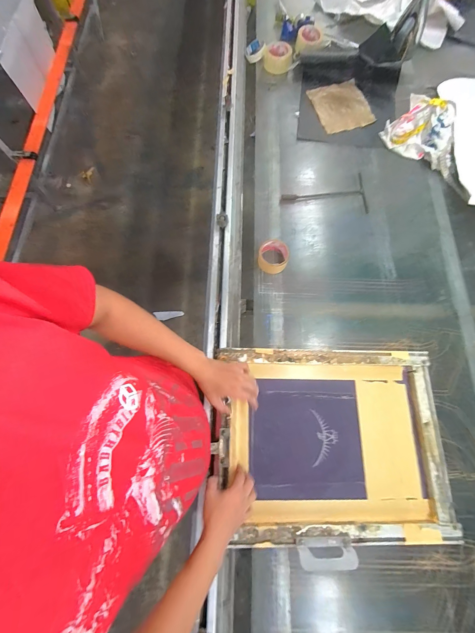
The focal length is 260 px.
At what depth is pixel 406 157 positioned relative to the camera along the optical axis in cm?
86.9

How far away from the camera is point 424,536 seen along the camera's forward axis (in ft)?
1.822

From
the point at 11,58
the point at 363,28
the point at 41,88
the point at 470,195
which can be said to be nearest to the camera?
the point at 470,195

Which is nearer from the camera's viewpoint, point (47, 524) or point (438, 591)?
point (47, 524)

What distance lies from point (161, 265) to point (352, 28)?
52.13 inches

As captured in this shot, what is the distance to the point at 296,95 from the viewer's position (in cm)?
95.2

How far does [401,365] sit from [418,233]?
43.8 centimetres

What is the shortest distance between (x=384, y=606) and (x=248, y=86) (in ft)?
8.674

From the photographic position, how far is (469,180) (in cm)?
79.0

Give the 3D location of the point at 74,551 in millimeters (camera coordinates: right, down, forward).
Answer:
(-126, 182, 198)

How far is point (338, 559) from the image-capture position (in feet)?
1.691

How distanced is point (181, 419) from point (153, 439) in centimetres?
7.2

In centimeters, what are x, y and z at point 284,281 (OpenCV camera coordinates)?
(13.9, -10.5, 76.3)

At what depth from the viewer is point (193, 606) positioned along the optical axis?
14.32 inches

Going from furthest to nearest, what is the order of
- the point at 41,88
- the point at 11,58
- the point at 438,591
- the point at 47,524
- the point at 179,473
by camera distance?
the point at 41,88
the point at 11,58
the point at 438,591
the point at 179,473
the point at 47,524

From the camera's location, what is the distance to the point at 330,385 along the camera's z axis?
66.4 centimetres

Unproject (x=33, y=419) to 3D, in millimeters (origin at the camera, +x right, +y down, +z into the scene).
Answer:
(-157, 79, 197)

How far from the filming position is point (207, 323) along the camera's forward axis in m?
0.710

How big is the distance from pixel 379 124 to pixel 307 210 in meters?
0.425

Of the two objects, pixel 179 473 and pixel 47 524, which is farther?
pixel 179 473

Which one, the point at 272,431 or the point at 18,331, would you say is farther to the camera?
the point at 272,431

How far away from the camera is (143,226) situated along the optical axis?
1649mm

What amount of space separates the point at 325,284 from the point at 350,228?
0.205 meters
